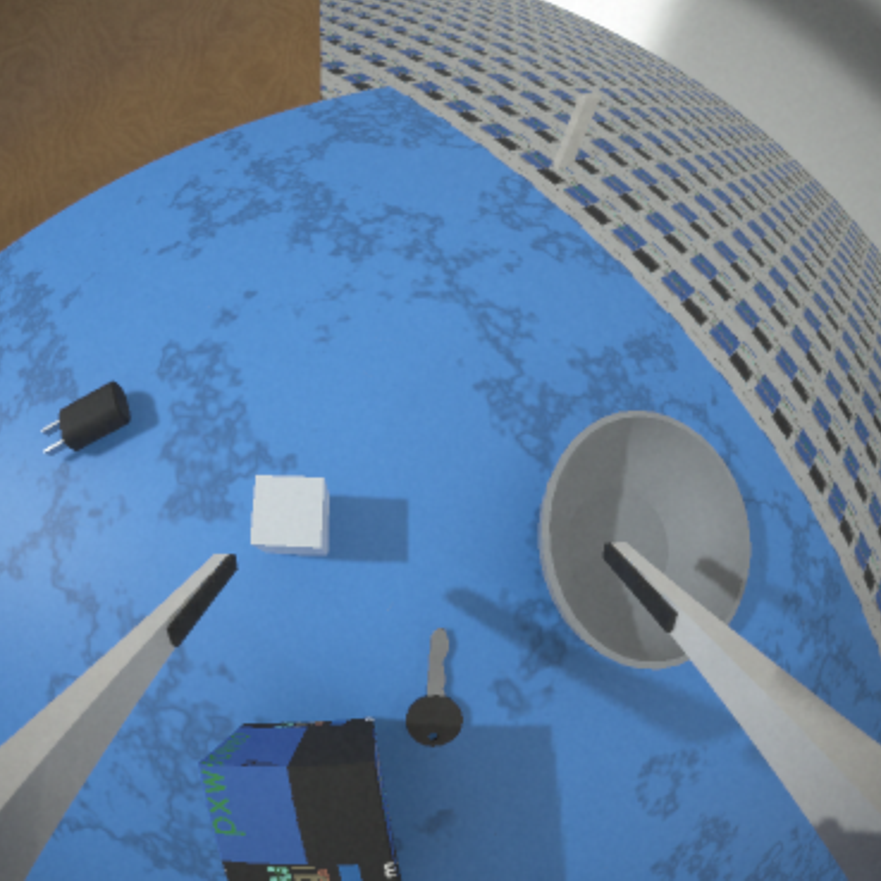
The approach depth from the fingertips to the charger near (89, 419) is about 63mm.
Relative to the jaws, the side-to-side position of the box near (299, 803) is 36mm to the left.
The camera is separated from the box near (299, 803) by 94mm.
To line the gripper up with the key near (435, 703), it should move 7mm to the right and 82mm down.
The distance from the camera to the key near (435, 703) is 158mm.
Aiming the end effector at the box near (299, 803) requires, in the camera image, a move down.
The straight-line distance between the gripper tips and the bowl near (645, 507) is 142mm.
